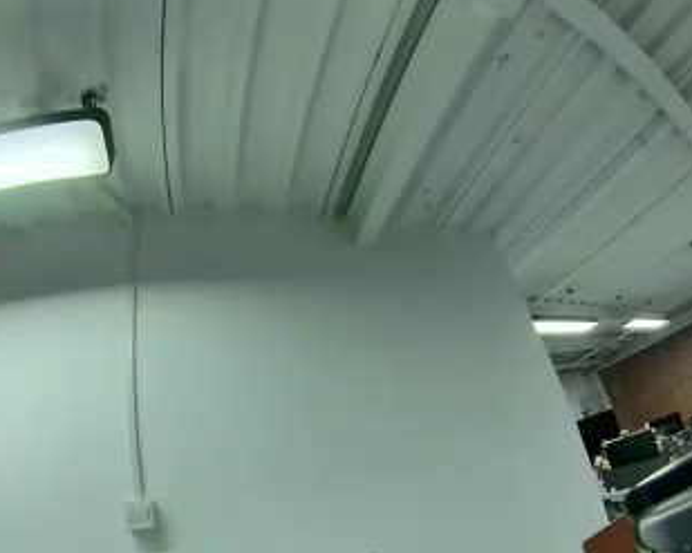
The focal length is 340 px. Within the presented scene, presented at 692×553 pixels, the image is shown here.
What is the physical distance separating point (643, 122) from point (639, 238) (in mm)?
1386

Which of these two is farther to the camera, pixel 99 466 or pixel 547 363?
pixel 547 363

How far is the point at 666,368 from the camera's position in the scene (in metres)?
4.14

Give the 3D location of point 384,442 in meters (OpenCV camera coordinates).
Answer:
(0.136, 0.607, 1.141)

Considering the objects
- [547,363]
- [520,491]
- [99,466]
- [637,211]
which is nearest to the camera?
[99,466]

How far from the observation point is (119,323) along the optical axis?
1.17 m

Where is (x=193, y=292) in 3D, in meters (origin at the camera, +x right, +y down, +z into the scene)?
(-0.608, 0.040, 1.342)

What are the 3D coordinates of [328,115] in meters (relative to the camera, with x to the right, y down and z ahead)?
(-0.080, -0.679, 1.463)

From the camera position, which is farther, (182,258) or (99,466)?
(182,258)

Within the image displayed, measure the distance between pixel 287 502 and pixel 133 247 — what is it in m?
1.22

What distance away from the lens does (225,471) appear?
0.94 m

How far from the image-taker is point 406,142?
1.39 m

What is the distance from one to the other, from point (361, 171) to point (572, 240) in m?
1.83

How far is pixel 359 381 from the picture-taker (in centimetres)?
128.1

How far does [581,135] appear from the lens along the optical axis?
5.501 ft

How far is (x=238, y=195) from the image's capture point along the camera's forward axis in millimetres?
1658

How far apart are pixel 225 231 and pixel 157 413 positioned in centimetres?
87.2

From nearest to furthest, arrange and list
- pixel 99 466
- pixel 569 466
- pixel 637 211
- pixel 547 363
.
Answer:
pixel 99 466 → pixel 569 466 → pixel 547 363 → pixel 637 211

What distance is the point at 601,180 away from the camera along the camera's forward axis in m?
1.95

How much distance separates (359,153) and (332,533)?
5.227 feet

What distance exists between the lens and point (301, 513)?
901 millimetres

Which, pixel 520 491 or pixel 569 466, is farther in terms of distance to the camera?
pixel 569 466

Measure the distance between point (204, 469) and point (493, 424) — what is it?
121.4 cm
